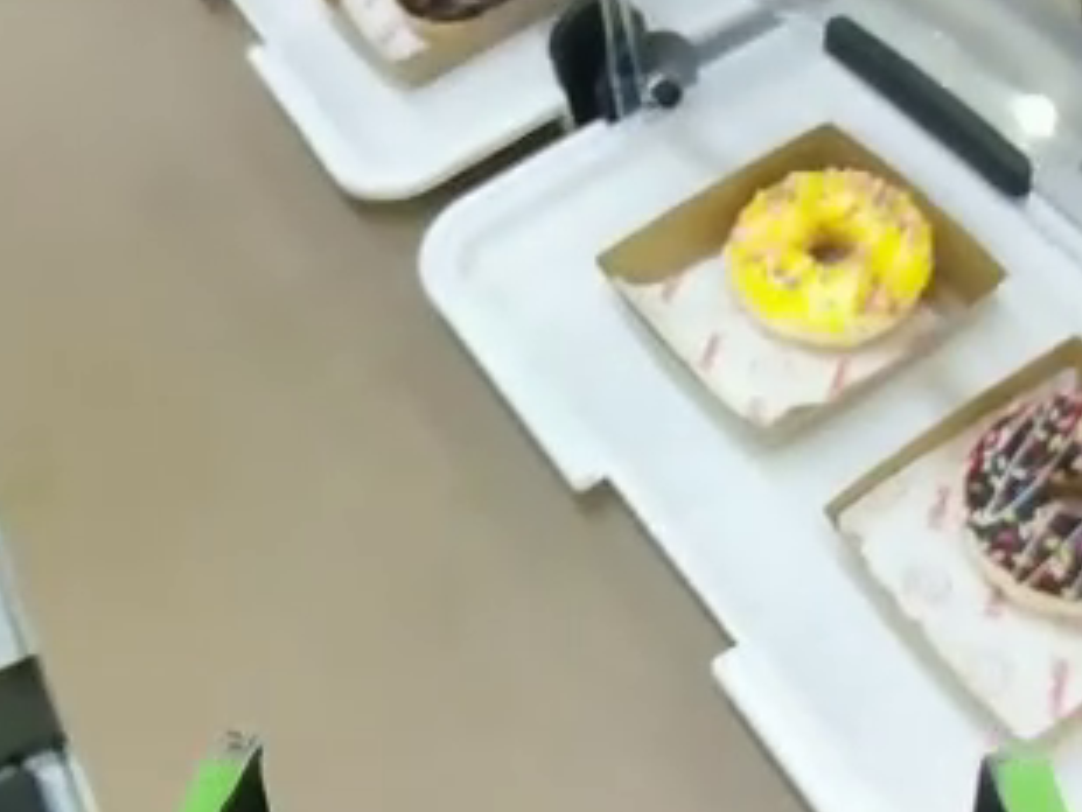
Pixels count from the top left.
| gripper opening for the yellow donut | 9.2 centimeters |
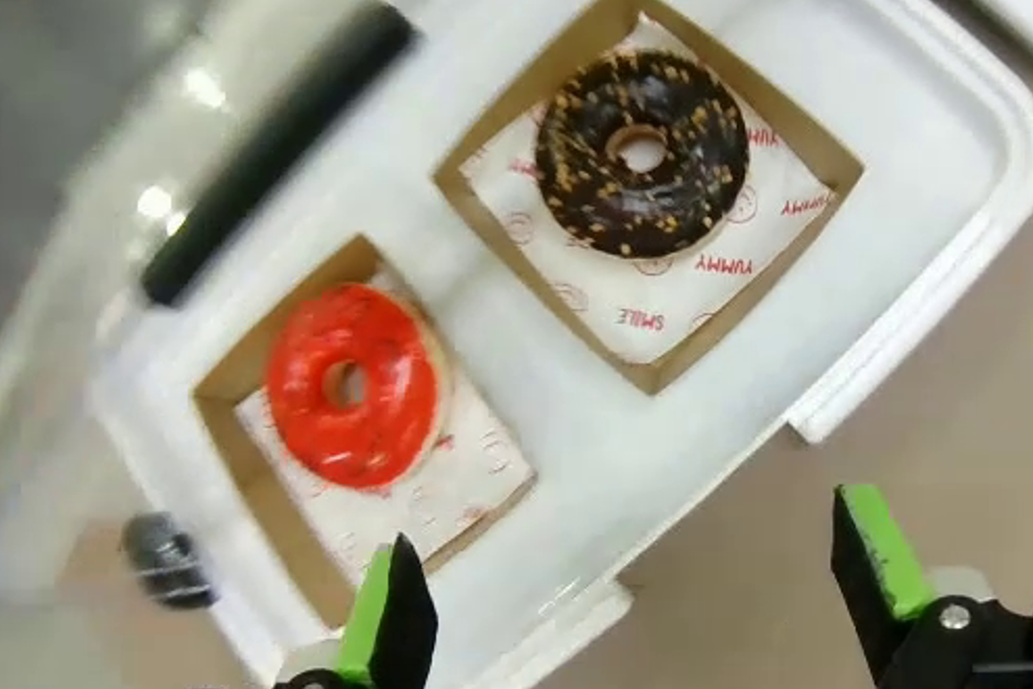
| gripper opening for the nutty chocolate donut at <635, 94> | 9.0 centimeters |
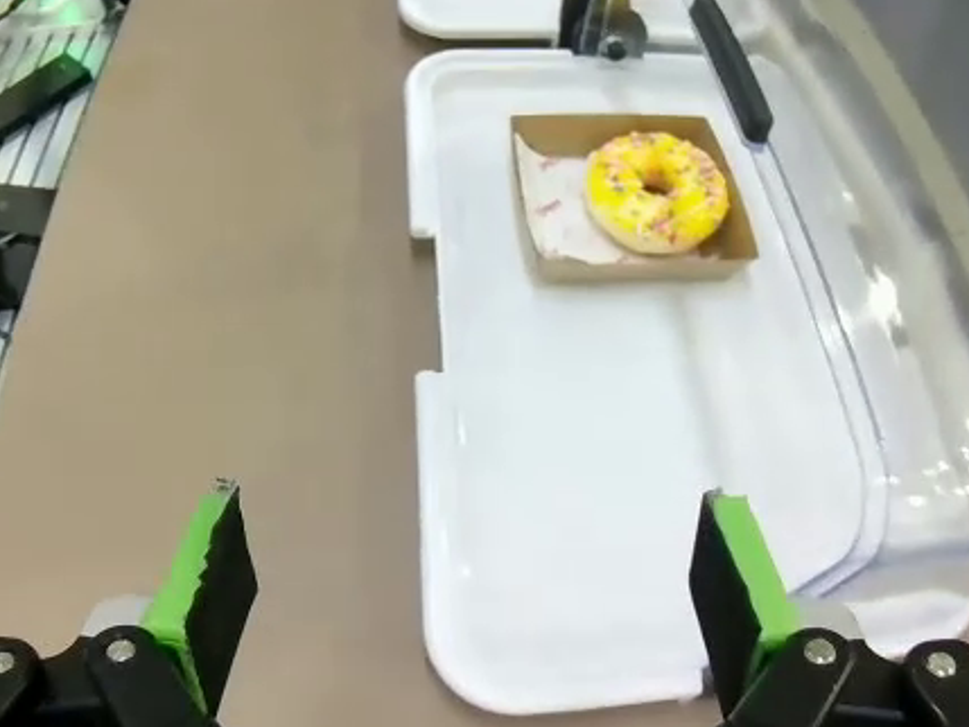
| gripper opening for the donut at <658, 197> | 9.1 centimeters |
